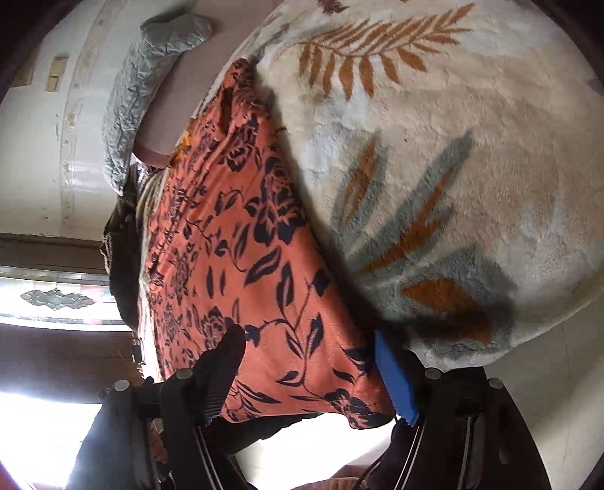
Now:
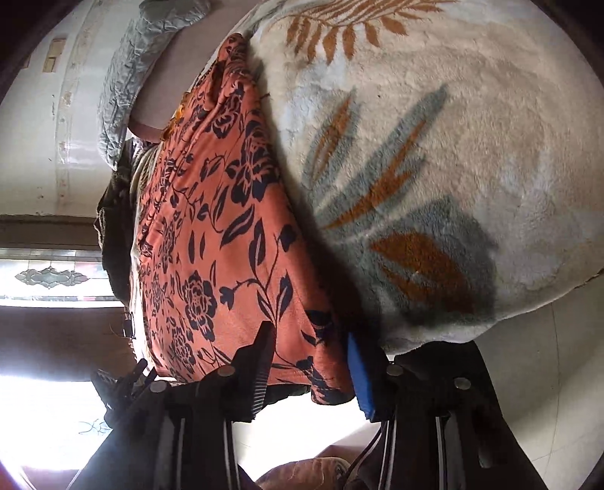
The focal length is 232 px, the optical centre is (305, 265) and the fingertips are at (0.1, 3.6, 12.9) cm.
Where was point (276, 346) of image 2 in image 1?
[304, 381]
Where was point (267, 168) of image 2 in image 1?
[294, 211]
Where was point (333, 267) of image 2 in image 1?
[365, 309]
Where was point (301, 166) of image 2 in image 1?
[329, 210]
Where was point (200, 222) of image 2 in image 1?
[218, 258]
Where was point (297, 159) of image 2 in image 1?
[324, 202]
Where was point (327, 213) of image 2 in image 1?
[358, 258]
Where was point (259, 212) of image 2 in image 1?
[286, 254]
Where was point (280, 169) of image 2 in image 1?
[305, 210]
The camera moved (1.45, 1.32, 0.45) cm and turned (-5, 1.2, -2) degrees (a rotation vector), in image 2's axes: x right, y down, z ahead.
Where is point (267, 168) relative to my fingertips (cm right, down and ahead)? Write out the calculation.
Match in image 1: (294, 211)
Lens distortion: too large to triangulate
Depth ~ 13.0 cm
Right of the camera ~ -2.3 cm
Down from the camera ~ -5.8 cm
Offset = (right, down, depth) - fingertips = (-2.3, -5.8, 13.0) - (0.1, 3.6, 12.9) = (-2.4, -9.4, 0.1) cm
Is that point where the fingertips would close? no
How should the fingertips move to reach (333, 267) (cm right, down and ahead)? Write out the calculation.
Match in image 1: (365, 309)
Lens distortion: too large to triangulate
Depth ~ 11.8 cm
Right of the camera = (x - centre x) * depth / focal length = (333 - 305) * 11.8 / 232 = 1.4 cm
Down from the camera = (y - centre y) * depth / focal length = (267 - 265) * 11.8 / 232 = 0.1 cm
Offset = (right, down, depth) - fingertips = (1.4, 0.1, 11.8) - (0.1, 3.6, 12.9) = (1.3, -3.5, -1.1) cm
Is that point where the fingertips would close? no
